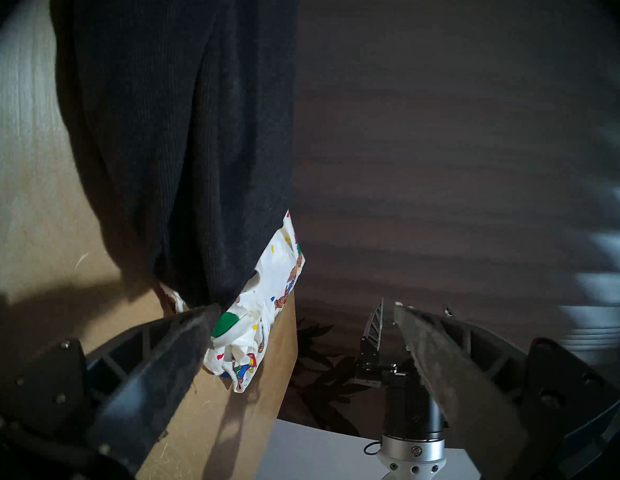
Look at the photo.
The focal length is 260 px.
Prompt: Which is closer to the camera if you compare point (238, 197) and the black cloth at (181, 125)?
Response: The black cloth at (181, 125).

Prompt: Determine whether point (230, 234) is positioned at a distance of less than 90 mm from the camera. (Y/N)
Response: N.

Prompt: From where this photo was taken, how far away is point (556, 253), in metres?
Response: Approximately 0.92 m.

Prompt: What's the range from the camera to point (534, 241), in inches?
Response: Approximately 36 in.

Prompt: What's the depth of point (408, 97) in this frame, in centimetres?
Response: Approximately 80 cm.

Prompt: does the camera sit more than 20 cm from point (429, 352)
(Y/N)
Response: N.

